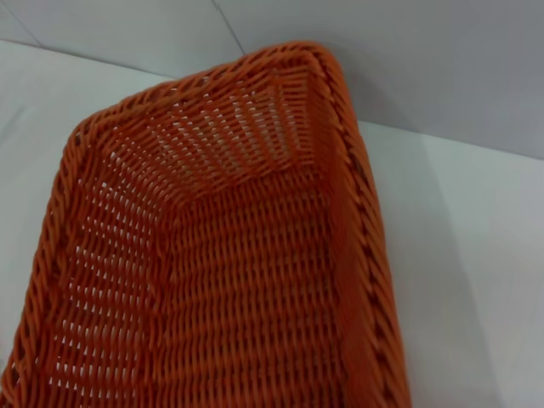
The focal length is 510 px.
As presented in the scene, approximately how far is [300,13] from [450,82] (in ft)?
0.342

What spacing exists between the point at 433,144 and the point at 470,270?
101mm

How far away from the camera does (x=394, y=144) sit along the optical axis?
39.2 cm

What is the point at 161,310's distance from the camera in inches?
15.50

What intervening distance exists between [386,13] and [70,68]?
466 mm

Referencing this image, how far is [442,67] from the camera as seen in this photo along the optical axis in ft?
1.007

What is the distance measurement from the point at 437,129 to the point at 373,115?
1.92 inches

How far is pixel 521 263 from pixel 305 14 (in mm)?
205

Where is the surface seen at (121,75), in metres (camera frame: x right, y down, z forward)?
(-0.175, -0.147, 0.584)

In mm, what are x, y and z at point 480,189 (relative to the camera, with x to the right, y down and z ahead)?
(137, -11, 350)

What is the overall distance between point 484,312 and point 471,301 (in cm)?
1.0

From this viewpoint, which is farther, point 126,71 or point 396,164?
point 126,71

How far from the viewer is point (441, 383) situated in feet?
0.985

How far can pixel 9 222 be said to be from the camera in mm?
517

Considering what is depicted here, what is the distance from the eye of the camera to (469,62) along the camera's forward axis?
291 millimetres

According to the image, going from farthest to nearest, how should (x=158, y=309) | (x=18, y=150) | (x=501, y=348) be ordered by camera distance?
(x=18, y=150)
(x=158, y=309)
(x=501, y=348)

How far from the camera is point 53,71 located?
2.120ft

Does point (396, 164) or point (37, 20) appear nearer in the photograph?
point (396, 164)

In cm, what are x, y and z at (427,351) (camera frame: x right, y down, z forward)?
(9.0, 8.8, 31.2)

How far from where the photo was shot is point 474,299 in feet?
1.039

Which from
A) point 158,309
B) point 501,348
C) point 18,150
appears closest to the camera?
point 501,348

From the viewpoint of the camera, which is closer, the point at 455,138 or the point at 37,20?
the point at 455,138

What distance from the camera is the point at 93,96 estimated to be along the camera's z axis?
58.5 centimetres
